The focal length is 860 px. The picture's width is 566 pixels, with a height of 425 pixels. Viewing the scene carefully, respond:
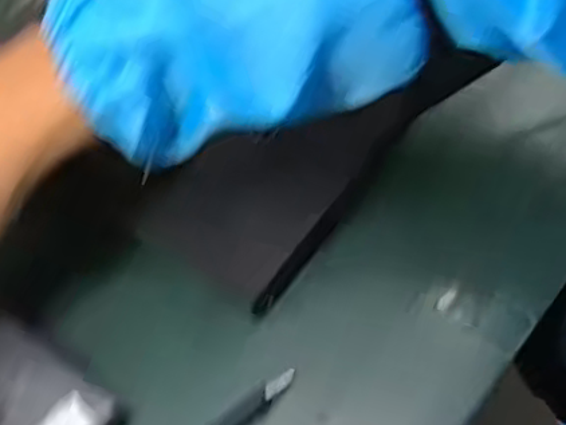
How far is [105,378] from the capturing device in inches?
18.63

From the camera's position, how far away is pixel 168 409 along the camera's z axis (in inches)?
18.32

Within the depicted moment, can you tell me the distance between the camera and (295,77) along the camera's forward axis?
363 millimetres

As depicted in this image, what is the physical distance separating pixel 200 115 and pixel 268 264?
4.92 inches

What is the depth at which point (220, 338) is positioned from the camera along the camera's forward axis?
0.47 metres

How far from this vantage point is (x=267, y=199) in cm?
46.1

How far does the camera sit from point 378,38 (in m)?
0.37

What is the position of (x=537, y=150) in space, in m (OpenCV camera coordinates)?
(0.157, -0.038, 0.521)

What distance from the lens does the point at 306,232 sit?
0.46 meters

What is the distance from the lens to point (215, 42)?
1.163ft

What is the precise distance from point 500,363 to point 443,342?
1.30 inches

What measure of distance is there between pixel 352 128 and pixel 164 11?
0.12m

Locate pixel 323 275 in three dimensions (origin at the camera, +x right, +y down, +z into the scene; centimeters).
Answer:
(2.3, 3.5, 48.2)

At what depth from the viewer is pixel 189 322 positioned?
47.2cm

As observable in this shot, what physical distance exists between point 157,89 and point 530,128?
10.67 inches

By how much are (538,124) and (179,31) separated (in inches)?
10.80

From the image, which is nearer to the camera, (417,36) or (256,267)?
(417,36)

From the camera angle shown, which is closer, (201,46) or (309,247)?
(201,46)

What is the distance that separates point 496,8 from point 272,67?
0.10 metres

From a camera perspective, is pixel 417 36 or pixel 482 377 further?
pixel 482 377

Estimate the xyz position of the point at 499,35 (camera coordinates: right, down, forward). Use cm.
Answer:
(9.2, -7.5, 36.0)
